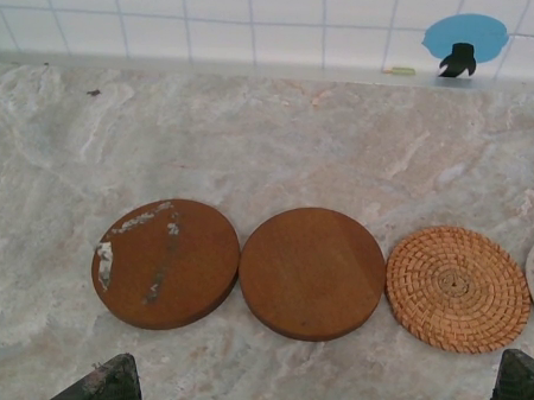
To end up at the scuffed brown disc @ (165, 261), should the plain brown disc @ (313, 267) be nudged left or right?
Left.
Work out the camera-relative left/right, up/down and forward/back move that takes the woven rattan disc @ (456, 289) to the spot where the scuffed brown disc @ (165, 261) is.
Left 8.5 inches, then up 0.8 inches, then forward 0.0 inches.
